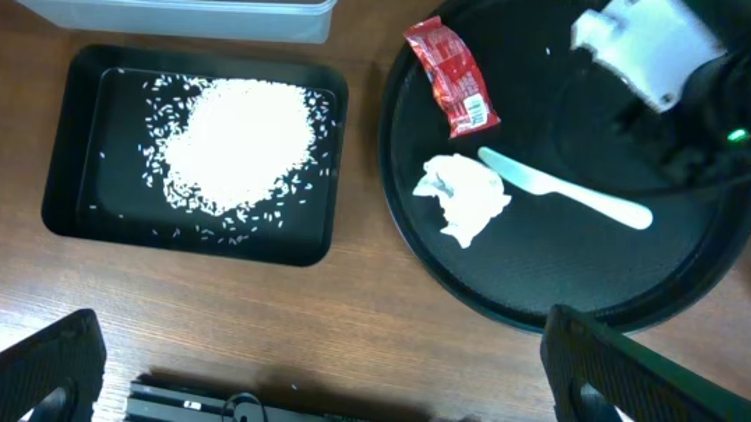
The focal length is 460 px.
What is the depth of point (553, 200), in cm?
44.1
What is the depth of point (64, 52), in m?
0.48
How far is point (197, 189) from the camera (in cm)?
45.1
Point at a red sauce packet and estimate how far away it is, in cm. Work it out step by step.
Location: (441, 51)
Endpoints: (427, 19), (477, 130)
Span in pixels = √((477 − 427)² + (130 − 19)²) = 122 px
Physical span ≈ 11.7 cm
Distance from the camera = focal length × physical span / span in pixels = 460 × 11.7 / 122 = 44.1 cm
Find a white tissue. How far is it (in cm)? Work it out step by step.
Location: (459, 179)
Endpoints: (426, 162), (488, 221)
Span in pixels = √((488 − 426)² + (221 − 162)²) = 86 px
Physical span ≈ 8.2 cm
Distance from the camera = focal length × physical span / span in pixels = 460 × 8.2 / 86 = 43.9 cm
